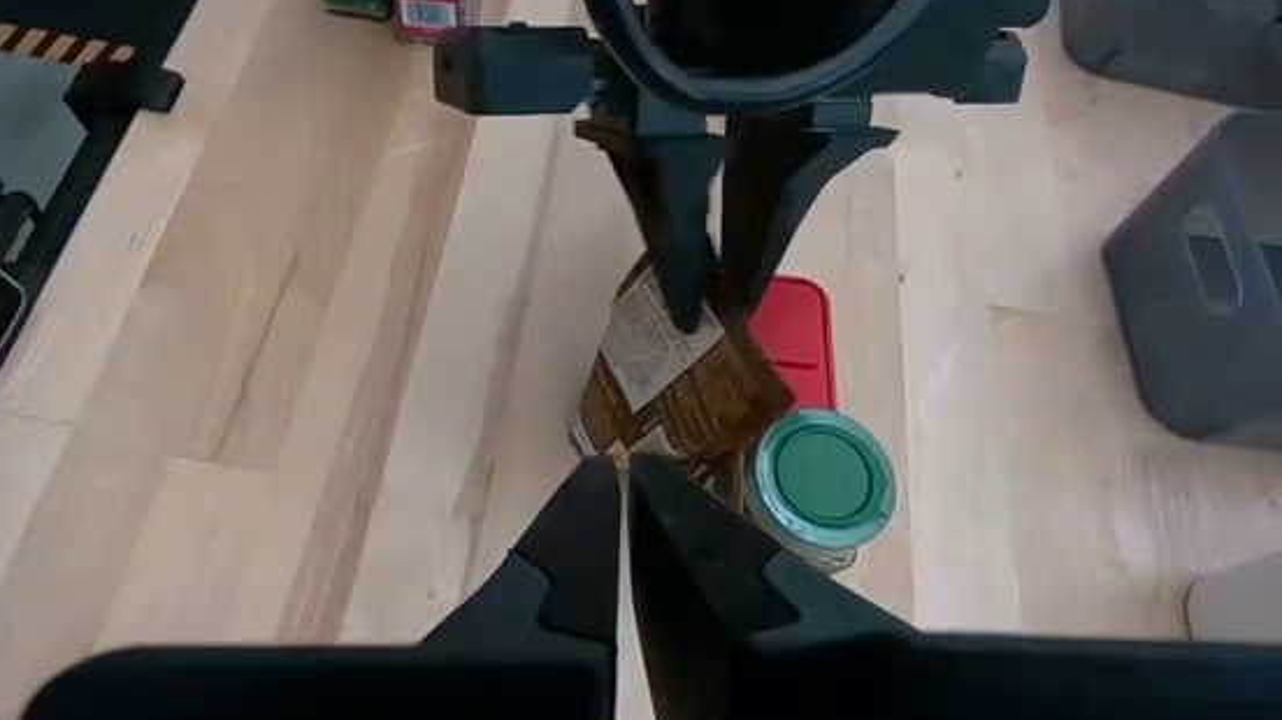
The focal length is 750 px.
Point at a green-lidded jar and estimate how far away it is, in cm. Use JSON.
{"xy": [820, 477], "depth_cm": 22.9}
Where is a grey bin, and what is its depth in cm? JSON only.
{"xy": [1192, 252], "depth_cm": 34.3}
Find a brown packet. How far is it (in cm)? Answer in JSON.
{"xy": [686, 396], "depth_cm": 26.9}
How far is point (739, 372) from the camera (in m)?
0.25
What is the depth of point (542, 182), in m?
0.41
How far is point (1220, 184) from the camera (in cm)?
33.1
